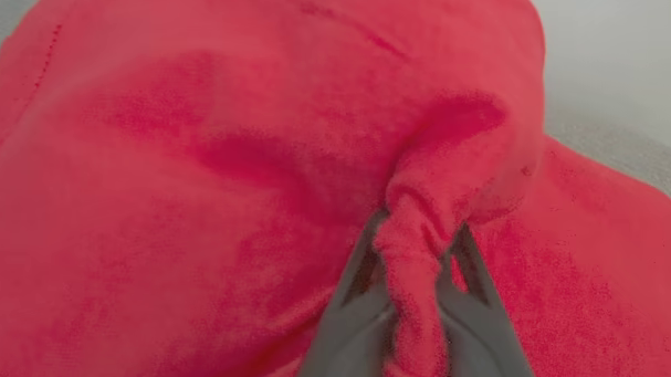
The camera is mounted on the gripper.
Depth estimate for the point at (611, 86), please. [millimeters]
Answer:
That's 409 mm.
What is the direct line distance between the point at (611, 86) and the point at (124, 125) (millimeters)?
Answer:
Best guess: 383 mm.
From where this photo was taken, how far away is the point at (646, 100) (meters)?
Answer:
0.406 m or so.
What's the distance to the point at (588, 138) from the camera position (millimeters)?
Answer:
It's roughly 272 mm from the lens.
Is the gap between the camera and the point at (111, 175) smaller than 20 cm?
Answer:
yes
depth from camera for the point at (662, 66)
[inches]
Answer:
It's roughly 15.0 in from the lens.
